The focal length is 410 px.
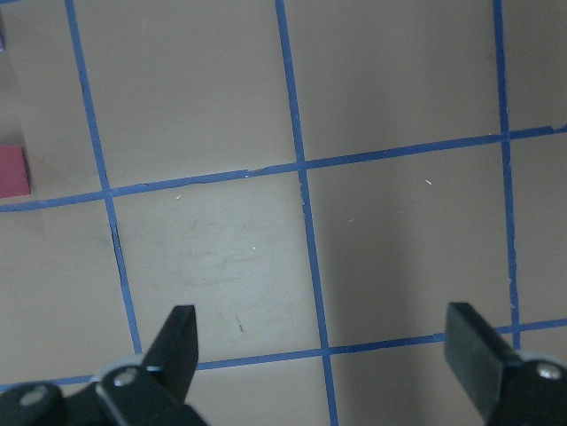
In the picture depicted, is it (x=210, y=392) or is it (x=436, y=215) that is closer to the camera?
(x=436, y=215)

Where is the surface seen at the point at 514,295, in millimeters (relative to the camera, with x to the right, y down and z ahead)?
(277, 103, 512)

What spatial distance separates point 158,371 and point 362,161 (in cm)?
41.5

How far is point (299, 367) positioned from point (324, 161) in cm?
26.5

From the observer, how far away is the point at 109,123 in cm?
49.3

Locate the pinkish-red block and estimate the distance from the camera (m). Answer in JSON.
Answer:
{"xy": [12, 169], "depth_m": 0.482}

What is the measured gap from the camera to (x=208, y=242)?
51.2 cm

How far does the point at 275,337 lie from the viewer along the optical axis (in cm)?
52.8

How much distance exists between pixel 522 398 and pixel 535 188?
47.5 centimetres

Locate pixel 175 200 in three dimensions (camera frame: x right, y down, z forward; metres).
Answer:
(-0.140, -0.014, 0.505)

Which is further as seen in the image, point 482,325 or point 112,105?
point 112,105

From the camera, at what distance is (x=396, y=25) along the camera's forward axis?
46.9 cm

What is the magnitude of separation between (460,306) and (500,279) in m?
0.427

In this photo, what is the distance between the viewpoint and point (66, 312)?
1.738ft

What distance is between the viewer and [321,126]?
487 mm

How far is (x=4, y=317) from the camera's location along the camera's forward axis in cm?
53.3

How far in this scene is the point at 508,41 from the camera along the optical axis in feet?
1.536

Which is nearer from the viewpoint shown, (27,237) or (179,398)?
(179,398)
